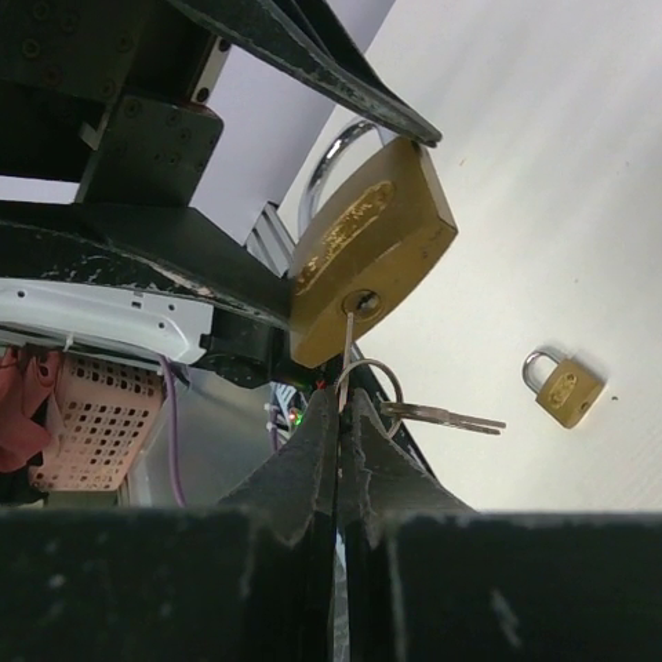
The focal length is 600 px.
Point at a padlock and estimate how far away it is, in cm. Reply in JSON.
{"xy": [567, 393], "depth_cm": 39.4}
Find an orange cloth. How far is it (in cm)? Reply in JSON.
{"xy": [7, 437], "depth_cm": 85.7}
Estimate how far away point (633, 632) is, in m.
0.030
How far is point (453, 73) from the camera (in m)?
0.589
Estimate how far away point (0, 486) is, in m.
0.886
